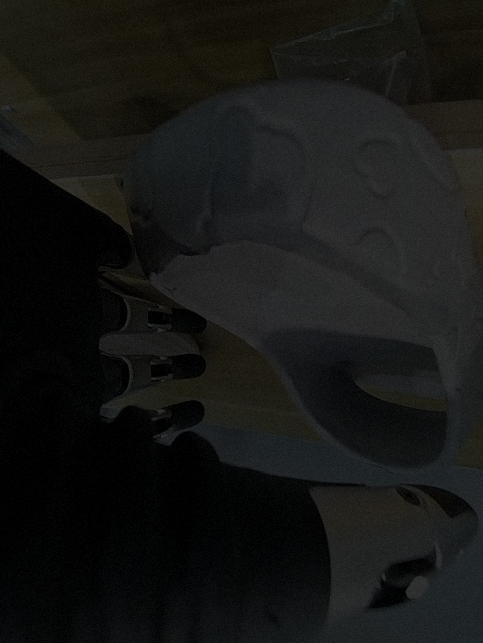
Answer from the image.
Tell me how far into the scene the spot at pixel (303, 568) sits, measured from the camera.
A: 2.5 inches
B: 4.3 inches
A
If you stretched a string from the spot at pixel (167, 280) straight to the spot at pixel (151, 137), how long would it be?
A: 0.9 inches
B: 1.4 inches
B
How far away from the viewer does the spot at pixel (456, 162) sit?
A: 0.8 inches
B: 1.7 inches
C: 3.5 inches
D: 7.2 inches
C
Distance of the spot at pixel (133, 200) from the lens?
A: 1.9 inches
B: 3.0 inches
B
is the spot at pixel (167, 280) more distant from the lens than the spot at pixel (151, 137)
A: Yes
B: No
A
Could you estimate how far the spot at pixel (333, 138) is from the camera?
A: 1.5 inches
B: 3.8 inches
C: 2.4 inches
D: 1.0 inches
C
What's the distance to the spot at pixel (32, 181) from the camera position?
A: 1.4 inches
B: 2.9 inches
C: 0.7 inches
B
